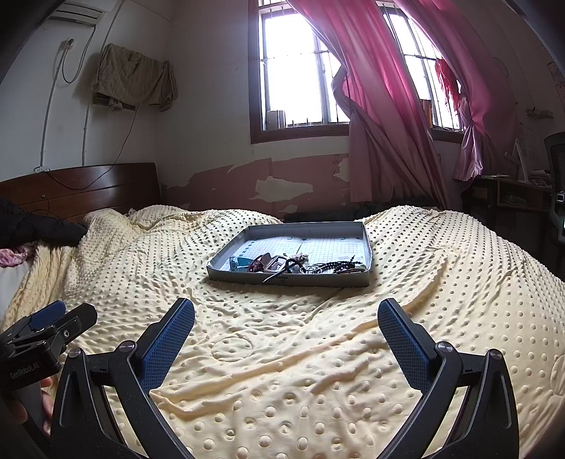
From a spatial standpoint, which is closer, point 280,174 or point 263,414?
point 263,414

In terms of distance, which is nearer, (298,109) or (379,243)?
(379,243)

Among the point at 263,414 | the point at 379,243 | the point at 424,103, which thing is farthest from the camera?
the point at 424,103

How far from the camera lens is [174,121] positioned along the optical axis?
1427 mm

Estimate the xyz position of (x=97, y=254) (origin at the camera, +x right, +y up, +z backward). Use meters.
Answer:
(-0.641, -0.056, -0.542)

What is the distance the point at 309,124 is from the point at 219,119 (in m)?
0.646

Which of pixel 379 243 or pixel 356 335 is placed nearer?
pixel 356 335

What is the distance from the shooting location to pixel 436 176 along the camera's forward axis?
96.4 centimetres

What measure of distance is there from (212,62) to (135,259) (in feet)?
5.392

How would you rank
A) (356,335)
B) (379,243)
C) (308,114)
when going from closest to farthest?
1. (356,335)
2. (379,243)
3. (308,114)

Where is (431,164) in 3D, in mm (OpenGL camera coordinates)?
(825, 412, -958)

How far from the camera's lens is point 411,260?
0.388m

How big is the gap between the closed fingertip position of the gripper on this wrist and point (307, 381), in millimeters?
115

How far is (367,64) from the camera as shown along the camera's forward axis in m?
0.935

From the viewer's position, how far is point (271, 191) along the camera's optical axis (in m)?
1.406

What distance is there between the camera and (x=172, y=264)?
1.535 feet

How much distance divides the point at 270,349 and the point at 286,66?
171.9cm

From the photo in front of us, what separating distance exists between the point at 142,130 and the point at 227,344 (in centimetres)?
181.2

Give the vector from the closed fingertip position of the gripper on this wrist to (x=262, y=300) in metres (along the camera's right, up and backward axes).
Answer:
(-0.038, -0.073, -0.241)

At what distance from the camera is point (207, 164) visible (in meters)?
1.462

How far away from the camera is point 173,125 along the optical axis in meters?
1.437

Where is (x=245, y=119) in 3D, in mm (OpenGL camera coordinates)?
(-260, 814, -1314)

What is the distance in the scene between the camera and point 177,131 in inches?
56.85

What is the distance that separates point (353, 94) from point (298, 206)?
85.1 cm

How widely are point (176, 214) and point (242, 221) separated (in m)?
0.371

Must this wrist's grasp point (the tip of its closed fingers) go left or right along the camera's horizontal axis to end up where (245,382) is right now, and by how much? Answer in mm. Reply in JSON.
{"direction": "left", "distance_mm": 40}

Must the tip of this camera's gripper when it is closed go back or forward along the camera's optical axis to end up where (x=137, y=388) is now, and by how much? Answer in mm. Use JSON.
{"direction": "back", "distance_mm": 86}
